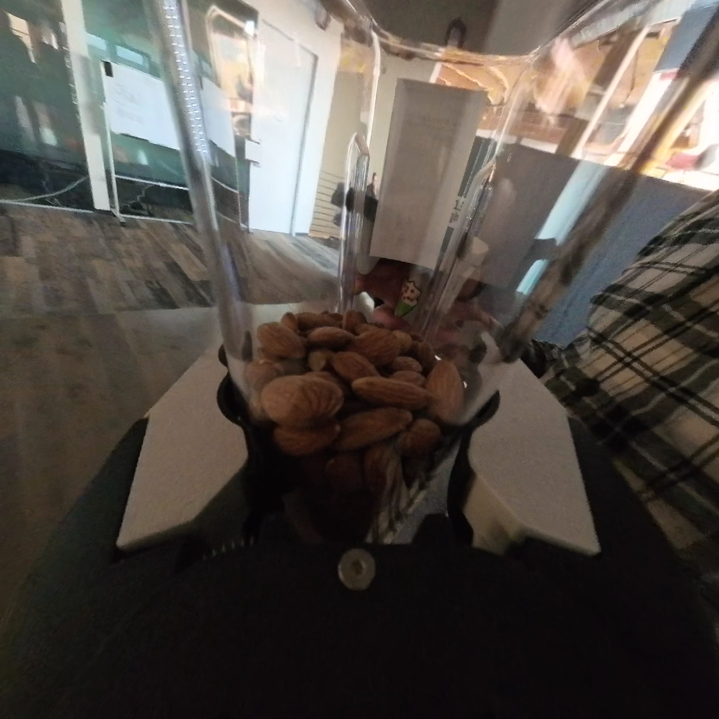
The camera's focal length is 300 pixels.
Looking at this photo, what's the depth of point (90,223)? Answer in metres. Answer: About 3.262 meters.
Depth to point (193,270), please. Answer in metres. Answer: About 3.006 meters.
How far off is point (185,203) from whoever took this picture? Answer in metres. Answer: About 4.117 meters.
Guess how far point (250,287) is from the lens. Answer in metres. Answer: About 0.074 meters.
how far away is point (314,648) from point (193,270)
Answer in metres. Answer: About 3.516 meters.
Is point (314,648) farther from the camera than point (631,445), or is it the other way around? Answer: Point (631,445).
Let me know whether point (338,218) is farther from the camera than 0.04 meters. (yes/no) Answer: Yes.
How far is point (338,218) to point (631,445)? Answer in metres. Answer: About 0.282 meters.
